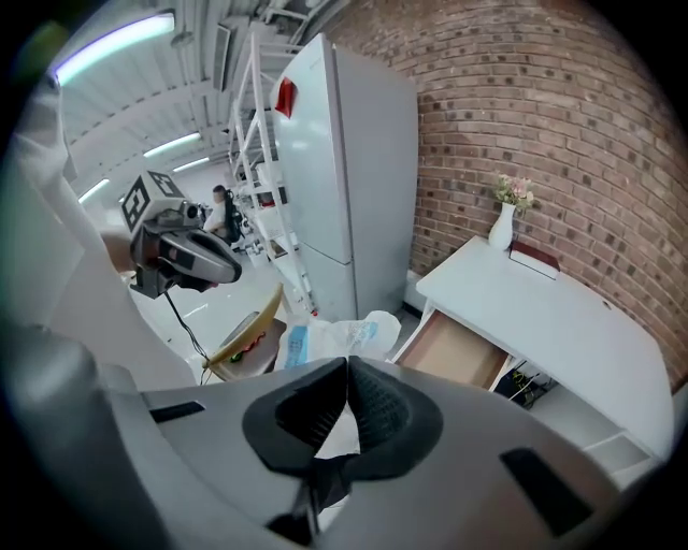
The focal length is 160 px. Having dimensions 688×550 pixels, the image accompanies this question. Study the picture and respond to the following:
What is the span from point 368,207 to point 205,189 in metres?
6.55

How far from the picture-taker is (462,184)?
73.5 centimetres

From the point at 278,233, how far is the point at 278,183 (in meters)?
0.52

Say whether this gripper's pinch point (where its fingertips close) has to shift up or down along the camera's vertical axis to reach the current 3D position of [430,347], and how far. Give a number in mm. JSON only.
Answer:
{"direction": "down", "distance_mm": 237}

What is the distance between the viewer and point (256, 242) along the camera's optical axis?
2.62 m

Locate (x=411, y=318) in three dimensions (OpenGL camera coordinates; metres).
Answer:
(0.606, -0.405, -1.408)

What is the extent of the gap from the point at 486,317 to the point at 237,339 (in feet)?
2.44

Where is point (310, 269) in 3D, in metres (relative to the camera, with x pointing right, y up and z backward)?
(-0.261, 0.040, -1.198)

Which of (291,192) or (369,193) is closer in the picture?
(369,193)

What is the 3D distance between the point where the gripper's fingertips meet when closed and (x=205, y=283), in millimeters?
239

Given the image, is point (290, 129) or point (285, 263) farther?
point (285, 263)

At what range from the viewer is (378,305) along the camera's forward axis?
1173mm

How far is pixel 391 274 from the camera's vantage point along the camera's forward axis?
3.633 ft

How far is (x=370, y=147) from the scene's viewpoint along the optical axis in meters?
0.57

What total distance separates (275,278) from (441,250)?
1.97m

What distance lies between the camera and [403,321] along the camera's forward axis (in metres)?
1.39

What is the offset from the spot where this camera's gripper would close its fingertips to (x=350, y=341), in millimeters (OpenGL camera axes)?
(12, -1, -19)

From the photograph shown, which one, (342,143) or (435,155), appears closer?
(342,143)

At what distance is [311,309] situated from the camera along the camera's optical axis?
1.53m

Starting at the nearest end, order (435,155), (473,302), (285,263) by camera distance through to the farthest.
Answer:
(473,302) < (435,155) < (285,263)

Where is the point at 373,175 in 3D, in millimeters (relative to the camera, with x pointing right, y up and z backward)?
(126, 438, -651)

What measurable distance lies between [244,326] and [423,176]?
1423 mm

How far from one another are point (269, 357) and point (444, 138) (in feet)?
4.91

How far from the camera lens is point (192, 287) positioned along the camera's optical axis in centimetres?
20.7

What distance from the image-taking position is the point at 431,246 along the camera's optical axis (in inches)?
42.57

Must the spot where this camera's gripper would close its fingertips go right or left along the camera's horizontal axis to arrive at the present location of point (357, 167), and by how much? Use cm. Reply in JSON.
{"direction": "right", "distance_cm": 5.6}

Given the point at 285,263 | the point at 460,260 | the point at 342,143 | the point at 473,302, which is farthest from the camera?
the point at 285,263
